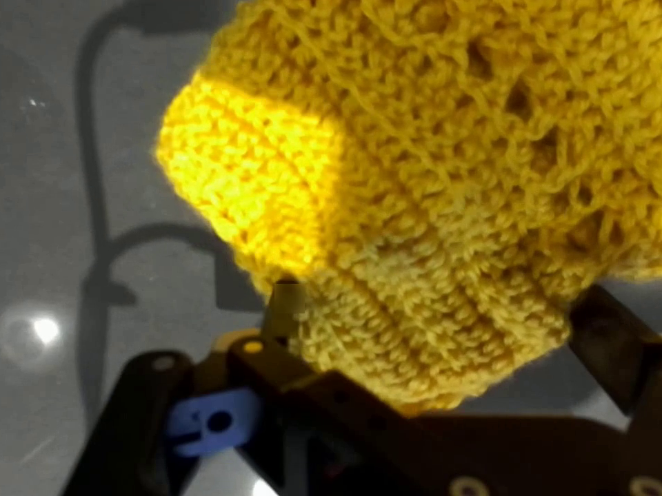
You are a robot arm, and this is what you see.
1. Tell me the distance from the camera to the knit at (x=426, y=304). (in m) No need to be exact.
approximately 0.14 m
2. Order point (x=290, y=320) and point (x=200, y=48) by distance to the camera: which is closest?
point (x=290, y=320)
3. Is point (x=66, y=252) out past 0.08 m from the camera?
yes
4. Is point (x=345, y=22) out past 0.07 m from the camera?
yes
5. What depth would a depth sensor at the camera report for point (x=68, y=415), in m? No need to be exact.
approximately 0.21 m
